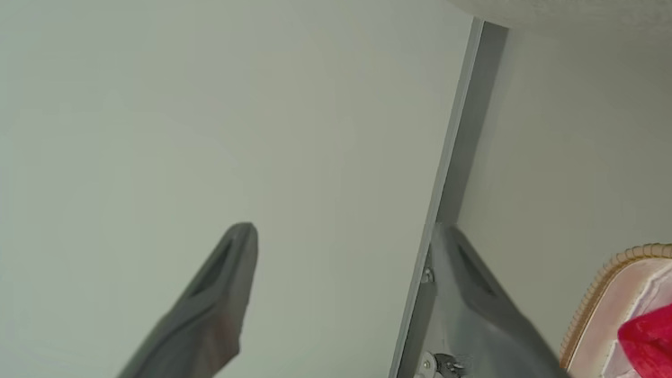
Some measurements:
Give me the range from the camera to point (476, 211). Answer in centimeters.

Somewhere near 79.7cm.

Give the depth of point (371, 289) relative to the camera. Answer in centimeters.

89.7cm, roughly.

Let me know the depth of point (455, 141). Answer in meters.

Estimated at 0.813m.

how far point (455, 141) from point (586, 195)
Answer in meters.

Straight line: 0.291m.

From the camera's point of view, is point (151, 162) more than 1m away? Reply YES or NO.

NO

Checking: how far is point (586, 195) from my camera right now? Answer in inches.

Point (586, 195) sits about 21.8in away.

